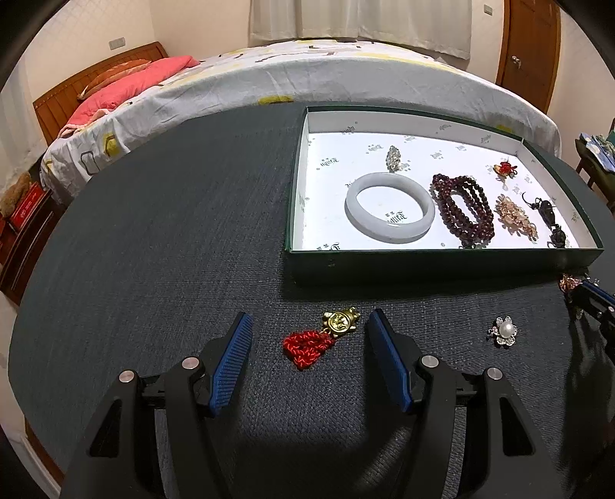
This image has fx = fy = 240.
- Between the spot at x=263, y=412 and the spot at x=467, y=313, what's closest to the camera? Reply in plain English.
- Between the spot at x=263, y=412 and the spot at x=467, y=313, the lens is nearest to the spot at x=263, y=412.
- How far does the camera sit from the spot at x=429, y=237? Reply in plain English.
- The distance from the camera to the spot at x=429, y=237 is 6.1 inches.
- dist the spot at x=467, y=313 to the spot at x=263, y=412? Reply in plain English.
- As the crow flies, the spot at x=467, y=313 to the spot at x=263, y=412 is 5.1 inches.
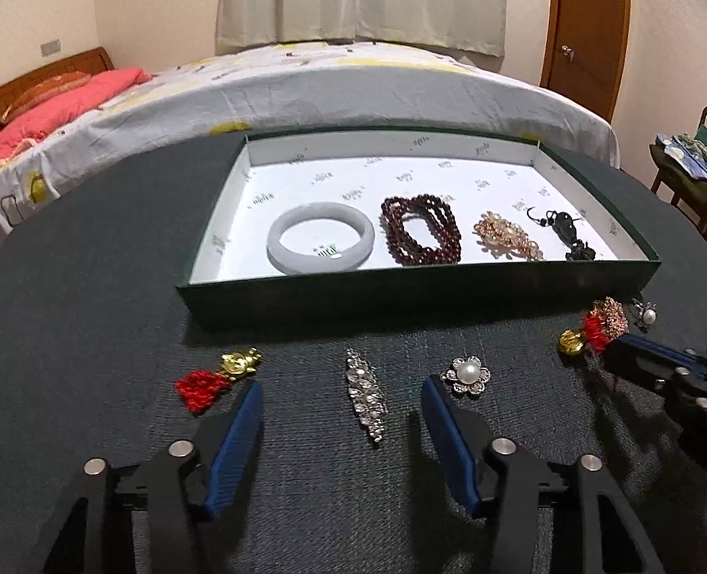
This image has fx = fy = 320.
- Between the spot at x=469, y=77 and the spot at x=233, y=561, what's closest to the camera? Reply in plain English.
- Between the spot at x=469, y=77 and the spot at x=233, y=561, the lens is nearest to the spot at x=233, y=561.
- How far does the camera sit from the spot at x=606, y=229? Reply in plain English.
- The distance from the camera to the spot at x=606, y=229 is 8.7 inches.
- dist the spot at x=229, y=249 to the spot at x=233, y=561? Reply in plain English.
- As the crow flies, the spot at x=229, y=249 to the spot at x=233, y=561 is 7.2 inches.
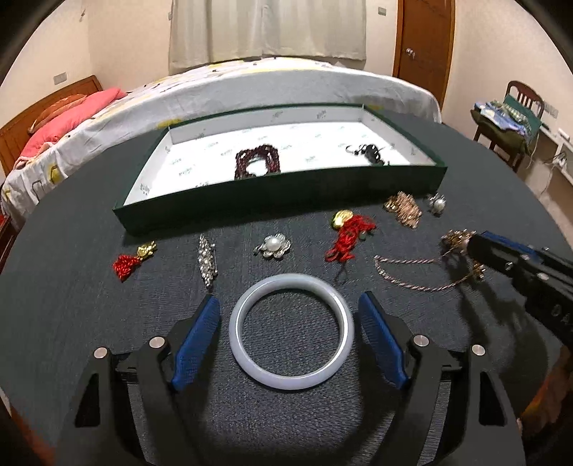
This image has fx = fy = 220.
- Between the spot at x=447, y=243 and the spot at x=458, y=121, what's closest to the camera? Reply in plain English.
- Between the spot at x=447, y=243 and the spot at x=458, y=121, the lens is nearest to the spot at x=447, y=243.
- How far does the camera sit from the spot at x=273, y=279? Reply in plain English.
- The distance from the camera to the spot at x=273, y=279 is 5.2 inches.
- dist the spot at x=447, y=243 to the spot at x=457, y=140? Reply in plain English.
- As the crow flies, the spot at x=447, y=243 to the spot at x=457, y=140 is 16.0 inches.
